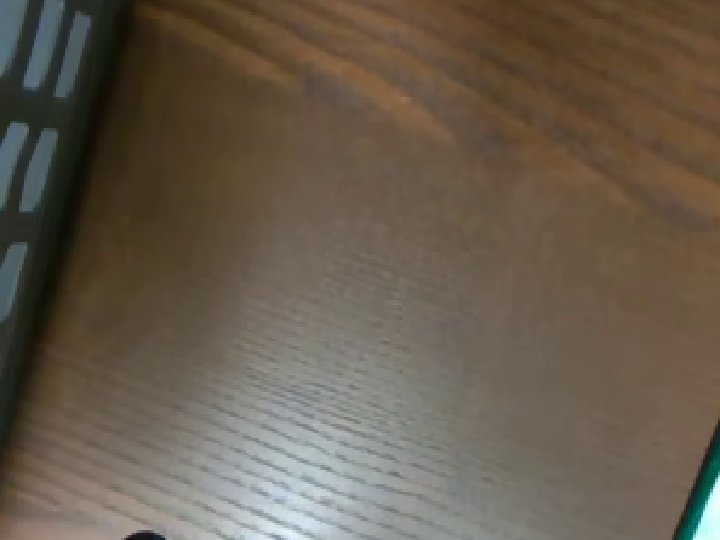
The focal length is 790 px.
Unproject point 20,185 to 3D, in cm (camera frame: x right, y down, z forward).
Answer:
(-9.7, -2.4, 24.8)

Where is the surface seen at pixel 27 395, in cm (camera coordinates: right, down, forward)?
(-12.3, 4.8, 31.8)

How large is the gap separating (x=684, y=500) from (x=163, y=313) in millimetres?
212

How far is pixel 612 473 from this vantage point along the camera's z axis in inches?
11.46

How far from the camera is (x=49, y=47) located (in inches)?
9.41

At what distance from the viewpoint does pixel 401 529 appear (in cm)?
30.3

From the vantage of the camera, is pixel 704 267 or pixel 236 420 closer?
pixel 704 267

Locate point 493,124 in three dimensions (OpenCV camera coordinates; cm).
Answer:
(5.0, -5.4, 29.0)

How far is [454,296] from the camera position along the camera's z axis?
29.5 centimetres

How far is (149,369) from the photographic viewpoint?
31.1 centimetres

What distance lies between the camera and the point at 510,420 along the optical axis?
0.295 metres

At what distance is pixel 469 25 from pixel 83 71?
0.430 ft

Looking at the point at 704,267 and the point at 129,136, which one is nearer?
the point at 704,267

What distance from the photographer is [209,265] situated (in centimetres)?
30.6

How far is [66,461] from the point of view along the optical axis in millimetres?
318

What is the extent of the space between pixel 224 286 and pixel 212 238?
1.8cm

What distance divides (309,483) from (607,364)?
0.123m

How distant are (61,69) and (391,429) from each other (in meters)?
0.164

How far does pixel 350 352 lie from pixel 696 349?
5.20 inches

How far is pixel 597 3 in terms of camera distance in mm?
283
